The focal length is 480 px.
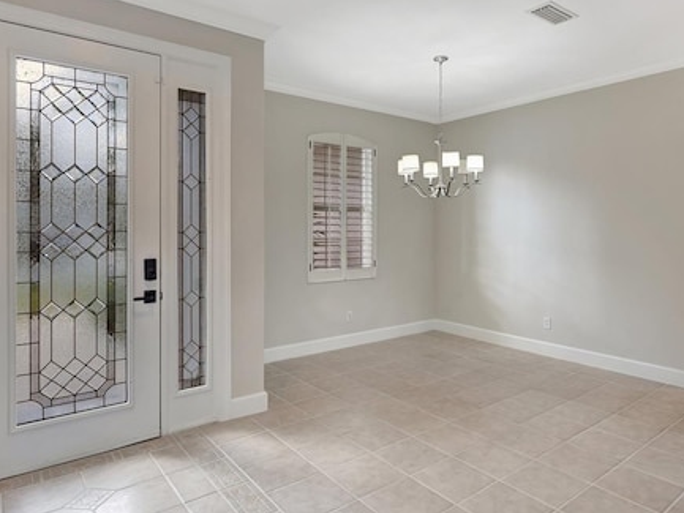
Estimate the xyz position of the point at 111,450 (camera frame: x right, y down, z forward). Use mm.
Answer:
(-1452, 1235, 3298)

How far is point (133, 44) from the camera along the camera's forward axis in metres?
3.21

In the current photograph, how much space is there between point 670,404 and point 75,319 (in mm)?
4438

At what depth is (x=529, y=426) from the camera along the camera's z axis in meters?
3.43

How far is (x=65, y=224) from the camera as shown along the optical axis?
122 inches

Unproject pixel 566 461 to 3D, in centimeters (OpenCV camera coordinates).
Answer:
(140, 127, 290)

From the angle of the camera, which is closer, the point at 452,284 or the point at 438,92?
the point at 438,92

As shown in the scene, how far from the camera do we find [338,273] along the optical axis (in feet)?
18.9

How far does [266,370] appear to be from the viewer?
5.02 m

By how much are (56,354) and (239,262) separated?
1244 millimetres

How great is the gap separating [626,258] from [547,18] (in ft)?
8.26

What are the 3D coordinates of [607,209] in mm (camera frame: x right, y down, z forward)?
(2725, -484, 4598)

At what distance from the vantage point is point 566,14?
3198mm

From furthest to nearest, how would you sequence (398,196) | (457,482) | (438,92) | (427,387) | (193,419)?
(398,196)
(438,92)
(427,387)
(193,419)
(457,482)

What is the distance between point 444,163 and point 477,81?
4.67ft

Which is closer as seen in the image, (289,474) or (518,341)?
(289,474)

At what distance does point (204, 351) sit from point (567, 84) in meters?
4.38

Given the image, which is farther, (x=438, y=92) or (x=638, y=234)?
(x=438, y=92)

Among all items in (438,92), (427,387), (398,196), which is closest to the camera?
(427,387)

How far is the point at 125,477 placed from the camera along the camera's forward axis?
2.96 m

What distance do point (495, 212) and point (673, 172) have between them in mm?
2053

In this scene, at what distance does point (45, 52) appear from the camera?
2969 mm

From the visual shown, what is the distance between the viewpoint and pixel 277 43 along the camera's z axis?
4026 millimetres
